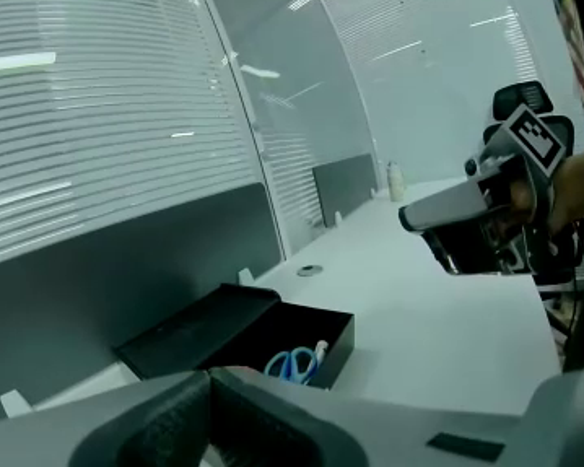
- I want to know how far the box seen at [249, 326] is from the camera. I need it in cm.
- 31.9 centimeters
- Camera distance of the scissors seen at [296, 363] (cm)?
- 31.0 centimeters
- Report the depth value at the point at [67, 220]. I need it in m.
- 0.290 meters
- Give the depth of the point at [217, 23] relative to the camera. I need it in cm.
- 60.7 centimeters
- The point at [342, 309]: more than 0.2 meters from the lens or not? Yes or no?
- yes
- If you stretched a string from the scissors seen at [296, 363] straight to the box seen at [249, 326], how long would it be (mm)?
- 80 millimeters
